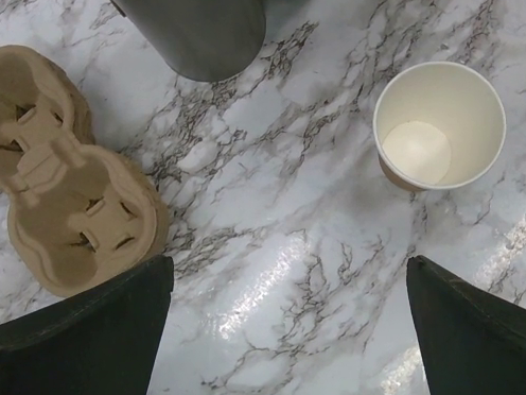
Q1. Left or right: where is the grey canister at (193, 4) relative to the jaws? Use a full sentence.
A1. Horizontally, the grey canister at (193, 4) is offset from the gripper to the left.

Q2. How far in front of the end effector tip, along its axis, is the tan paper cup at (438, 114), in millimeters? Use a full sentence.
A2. The remaining forward travel before the fingers are even with the tan paper cup at (438, 114) is 202 millimeters.

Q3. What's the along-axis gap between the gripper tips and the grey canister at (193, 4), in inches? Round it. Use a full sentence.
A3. For the fingertips to be even with the grey canister at (193, 4), the arm must advance 8 inches.

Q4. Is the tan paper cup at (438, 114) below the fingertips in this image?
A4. No.

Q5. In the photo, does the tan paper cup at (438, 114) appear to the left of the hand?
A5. No.

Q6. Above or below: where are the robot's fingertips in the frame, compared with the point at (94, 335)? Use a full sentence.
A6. The robot's fingertips appear above the point at (94, 335) in the frame.

